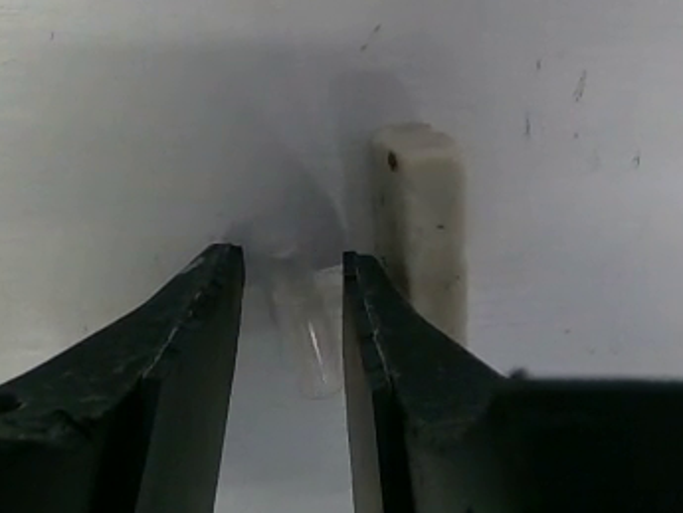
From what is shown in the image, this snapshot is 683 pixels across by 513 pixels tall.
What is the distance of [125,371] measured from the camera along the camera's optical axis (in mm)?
86

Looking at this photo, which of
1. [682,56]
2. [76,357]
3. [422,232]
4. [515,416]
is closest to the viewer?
[515,416]

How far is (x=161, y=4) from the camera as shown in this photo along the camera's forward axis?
0.420 feet

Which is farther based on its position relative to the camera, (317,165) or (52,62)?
(317,165)

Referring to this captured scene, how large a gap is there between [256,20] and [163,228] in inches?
1.65

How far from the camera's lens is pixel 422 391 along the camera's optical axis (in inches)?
3.23

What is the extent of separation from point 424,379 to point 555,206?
0.091 meters

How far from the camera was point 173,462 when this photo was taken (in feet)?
0.304

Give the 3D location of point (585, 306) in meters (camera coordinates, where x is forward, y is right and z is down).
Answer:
(0.178, 0.055, 0.011)

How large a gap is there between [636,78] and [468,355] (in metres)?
0.092

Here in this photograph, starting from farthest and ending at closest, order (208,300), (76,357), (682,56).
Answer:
(682,56) → (208,300) → (76,357)

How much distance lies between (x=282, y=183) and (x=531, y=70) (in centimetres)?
5.4

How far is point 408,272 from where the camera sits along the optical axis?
14.1cm

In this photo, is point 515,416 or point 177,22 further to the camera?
point 177,22

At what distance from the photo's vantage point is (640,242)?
17.5 cm

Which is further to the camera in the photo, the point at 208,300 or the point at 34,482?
the point at 208,300

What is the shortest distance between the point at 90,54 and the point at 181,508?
7.5 cm

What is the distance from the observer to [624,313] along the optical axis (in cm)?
18.2

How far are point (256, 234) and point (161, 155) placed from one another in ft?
0.079

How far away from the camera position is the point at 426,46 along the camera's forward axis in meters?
0.143

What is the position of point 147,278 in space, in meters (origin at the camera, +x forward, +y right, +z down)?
(0.148, -0.037, 0.004)

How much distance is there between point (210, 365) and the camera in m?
0.120

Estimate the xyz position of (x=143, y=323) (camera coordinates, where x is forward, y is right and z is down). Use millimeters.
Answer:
(102, -26, 9)
